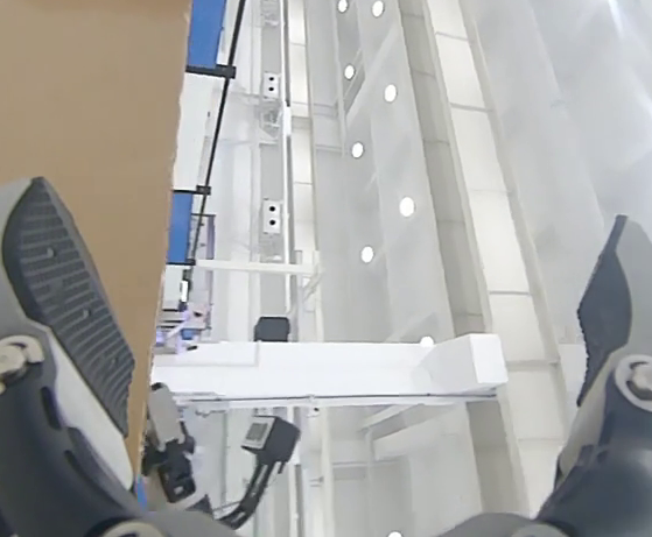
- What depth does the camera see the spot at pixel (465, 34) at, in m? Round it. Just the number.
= 6.1
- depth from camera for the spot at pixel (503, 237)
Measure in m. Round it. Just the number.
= 5.7
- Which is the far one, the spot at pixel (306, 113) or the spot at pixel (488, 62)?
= spot at pixel (306, 113)
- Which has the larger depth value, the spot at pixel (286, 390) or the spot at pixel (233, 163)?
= spot at pixel (233, 163)
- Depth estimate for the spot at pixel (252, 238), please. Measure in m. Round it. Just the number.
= 7.2
